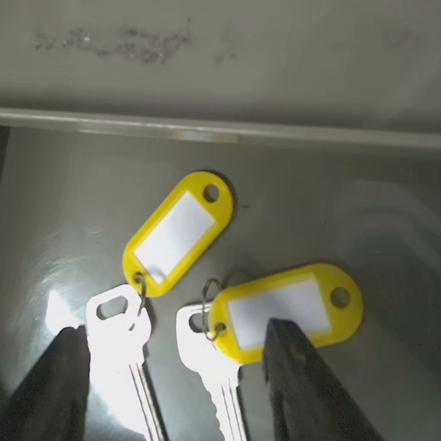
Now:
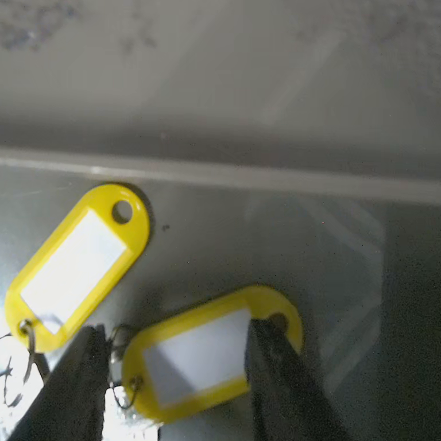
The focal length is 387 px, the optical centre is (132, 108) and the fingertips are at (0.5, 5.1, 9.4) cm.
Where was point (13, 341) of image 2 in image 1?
[129, 287]
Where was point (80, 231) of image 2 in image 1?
[179, 206]
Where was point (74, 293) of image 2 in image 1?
[174, 254]
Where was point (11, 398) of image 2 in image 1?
[127, 326]
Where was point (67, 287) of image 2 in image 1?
[168, 250]
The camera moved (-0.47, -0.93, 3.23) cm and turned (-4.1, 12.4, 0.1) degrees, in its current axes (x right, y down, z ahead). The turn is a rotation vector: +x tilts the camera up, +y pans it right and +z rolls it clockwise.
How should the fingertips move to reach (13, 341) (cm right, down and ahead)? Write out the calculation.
In image 1: (129, 287)
Lens distortion: small
Without the rotation = (129, 287) rotated by (4.1, -12.4, -0.1) degrees = (45, 258)
Disparity in y = 258 - 341 = -83 px
Pixels from centre = 258 - 108 = 150 px
Depth = (focal length * move down - pixels from centre * move ahead) / disparity = (387 * (-0.93) - 150 * 3.23) / (-83) = (-359.91 - 484.5) / (-83) = -844.41 / (-83) = 10.2 cm
Right of the camera: about -3.2 cm
Down from the camera: about 5.7 cm
From the fingertips = (right, down, depth) - fingertips = (-3.2, 5.7, 10.2) - (0.5, 5.1, 9.4) = (-3.7, 0.6, 0.8) cm
Would closing now pinch that exact spot? maybe
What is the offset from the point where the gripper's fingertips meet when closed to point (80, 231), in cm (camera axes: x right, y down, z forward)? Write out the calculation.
In image 1: (179, 206)
Lens distortion: small
Without the rotation = (179, 206) rotated by (4.1, -12.4, -0.1) degrees = (95, 177)
Disparity in y = 177 - 231 = -54 px
Pixels from centre = 177 - 108 = 69 px
Depth = (focal length * move down - pixels from centre * move ahead) / disparity = (387 * (-0.93) - 69 * 3.23) / (-54) = (-359.91 - 222.87) / (-54) = -582.78 / (-54) = 10.8 cm
Right of the camera: about -1.4 cm
Down from the camera: about 3.2 cm
From the fingertips = (right, down, depth) - fingertips = (-1.4, 3.2, 10.8) - (0.5, 5.1, 9.4) = (-1.9, -1.9, 1.4) cm
Would closing now pinch that exact spot? no
